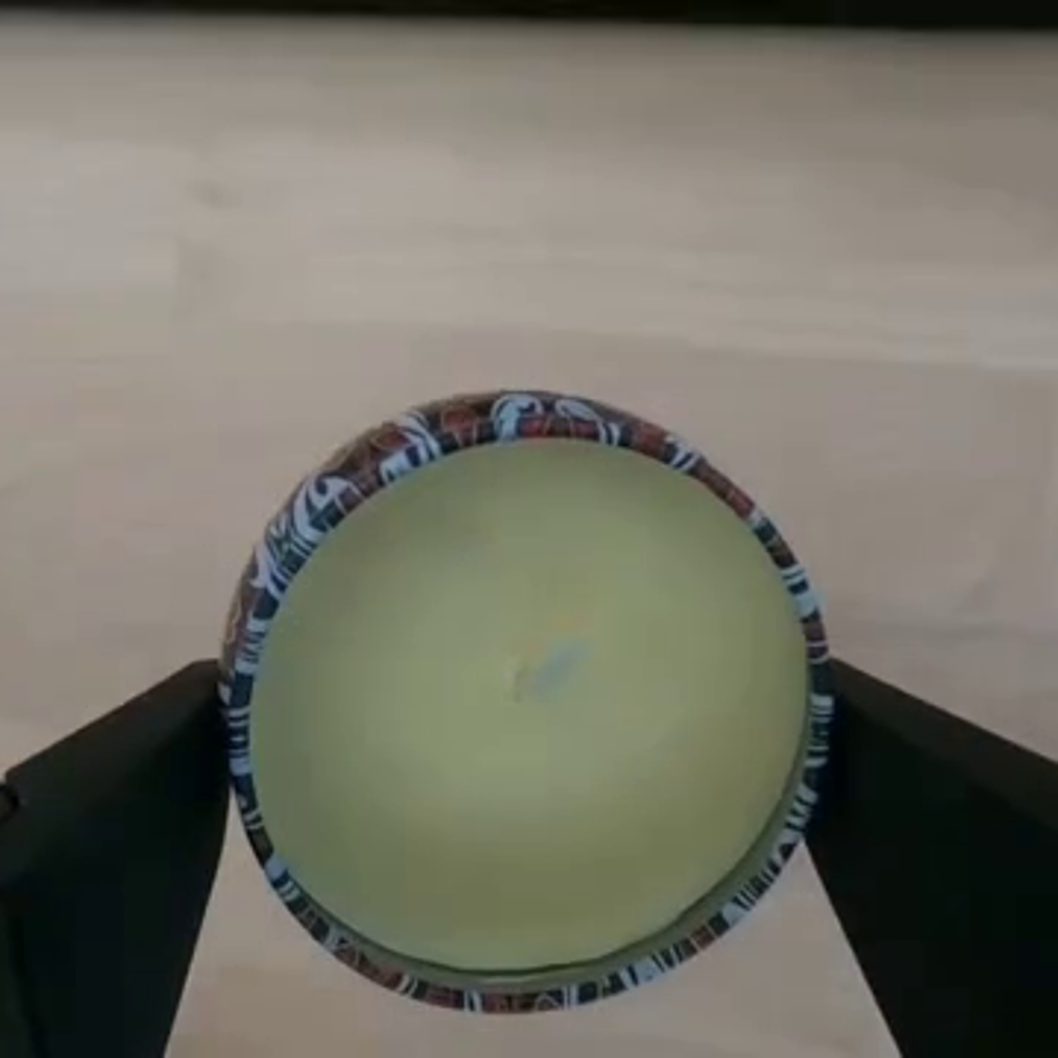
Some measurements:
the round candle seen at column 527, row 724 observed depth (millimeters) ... 96
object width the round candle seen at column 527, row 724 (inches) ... 2.2
